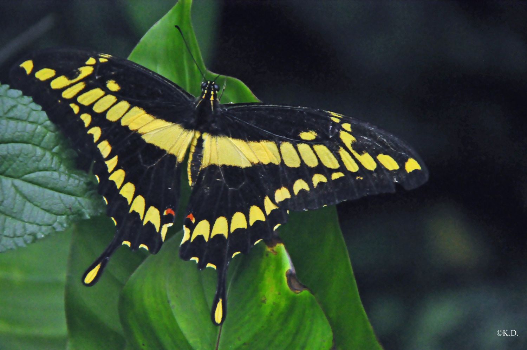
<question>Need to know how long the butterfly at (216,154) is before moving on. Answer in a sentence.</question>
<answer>That's around 11.0 cm.</answer>
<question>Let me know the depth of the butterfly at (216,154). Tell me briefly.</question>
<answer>Around 19.0 cm.</answer>
